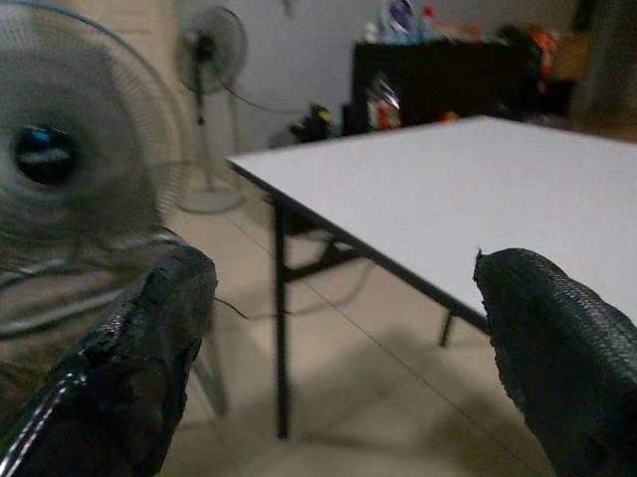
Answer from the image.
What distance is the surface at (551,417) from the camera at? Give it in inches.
2.8 in.
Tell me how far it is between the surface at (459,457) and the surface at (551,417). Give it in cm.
95.3 cm.
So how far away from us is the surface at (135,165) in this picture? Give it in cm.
71.0 cm.
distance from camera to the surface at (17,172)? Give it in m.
0.640 m.
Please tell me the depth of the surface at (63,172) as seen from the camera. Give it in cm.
65.9 cm.
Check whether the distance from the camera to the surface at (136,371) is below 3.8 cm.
No.
